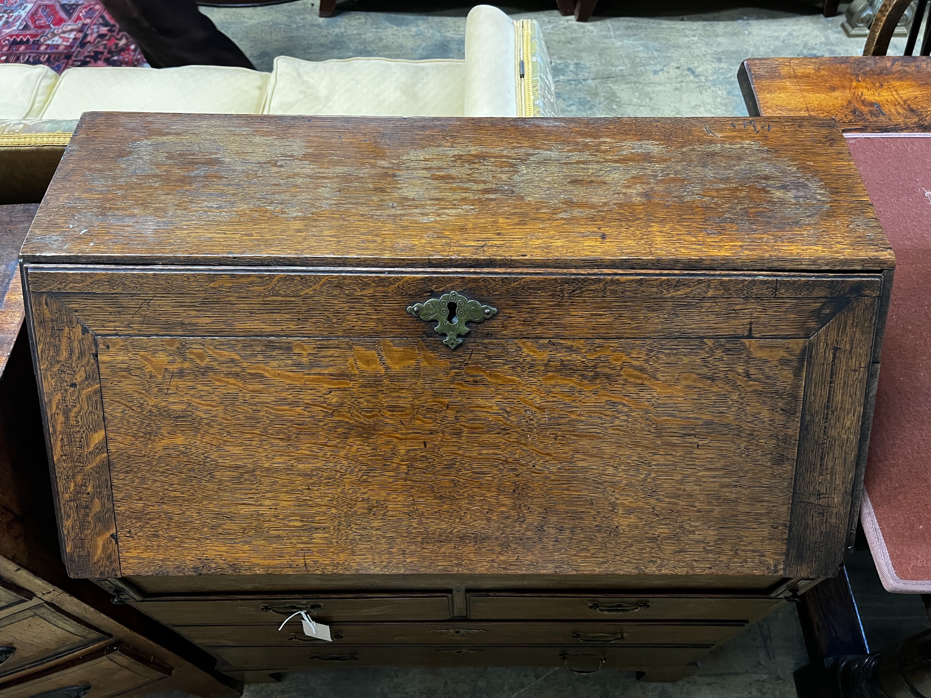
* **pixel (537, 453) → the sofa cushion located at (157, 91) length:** 1.6 m
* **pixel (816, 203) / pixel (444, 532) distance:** 0.7 m
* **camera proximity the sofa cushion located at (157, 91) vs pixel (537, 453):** pixel (537, 453)
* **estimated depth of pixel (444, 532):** 1.5 m
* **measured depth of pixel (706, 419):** 1.5 m
